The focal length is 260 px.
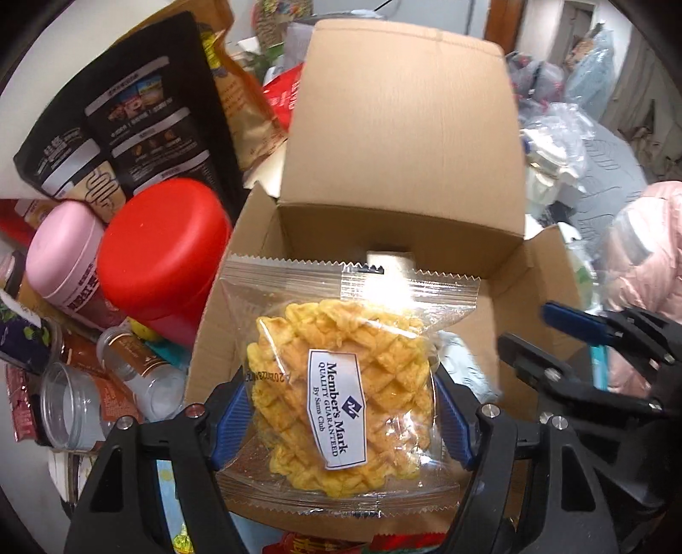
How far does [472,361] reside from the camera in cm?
19.2

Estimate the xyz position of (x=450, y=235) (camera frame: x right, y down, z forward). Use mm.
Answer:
(101, -47, 219)

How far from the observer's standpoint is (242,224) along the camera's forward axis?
16.1 centimetres

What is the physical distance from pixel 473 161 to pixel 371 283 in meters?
0.184

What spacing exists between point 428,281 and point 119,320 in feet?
0.988

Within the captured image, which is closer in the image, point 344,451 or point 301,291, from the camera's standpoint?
point 344,451

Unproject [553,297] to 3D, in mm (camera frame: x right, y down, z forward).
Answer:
(175, 8, 160)

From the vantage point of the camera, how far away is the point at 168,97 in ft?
0.426

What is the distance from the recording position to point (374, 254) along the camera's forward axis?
0.814 ft

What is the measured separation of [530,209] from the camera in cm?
27.7

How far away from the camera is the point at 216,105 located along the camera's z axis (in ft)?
0.521

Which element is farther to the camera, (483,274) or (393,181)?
(483,274)

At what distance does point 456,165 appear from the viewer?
0.195 metres

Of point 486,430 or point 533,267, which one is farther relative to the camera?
point 533,267

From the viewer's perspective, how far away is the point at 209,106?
15.6 centimetres

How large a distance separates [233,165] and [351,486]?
265 millimetres

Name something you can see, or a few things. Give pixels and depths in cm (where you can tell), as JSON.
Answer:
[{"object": "red rounded plastic lid", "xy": [164, 251], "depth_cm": 11.9}, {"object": "pink cylindrical tin", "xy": [64, 251]}, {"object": "open brown cardboard box", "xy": [400, 140], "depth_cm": 19.6}, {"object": "white label", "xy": [336, 383], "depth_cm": 8.3}]

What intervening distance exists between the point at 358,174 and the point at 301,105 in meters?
0.090
